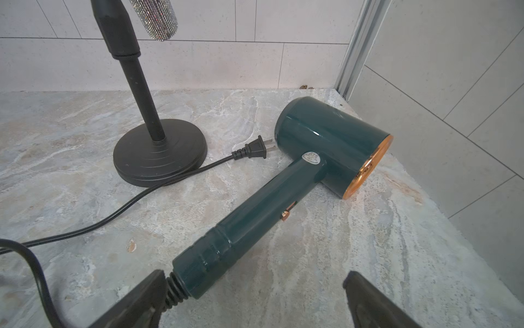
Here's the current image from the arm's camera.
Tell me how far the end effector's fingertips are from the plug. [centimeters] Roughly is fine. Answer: Straight-line range from the fingertips to the plug: 18 cm.
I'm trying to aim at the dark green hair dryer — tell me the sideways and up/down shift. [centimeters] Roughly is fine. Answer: The planar move that aligns the end effector with the dark green hair dryer is 8 cm to the right and 3 cm up.
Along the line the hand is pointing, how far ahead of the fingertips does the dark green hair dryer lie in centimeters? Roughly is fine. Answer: The axial distance from the jaws to the dark green hair dryer is 12 cm.
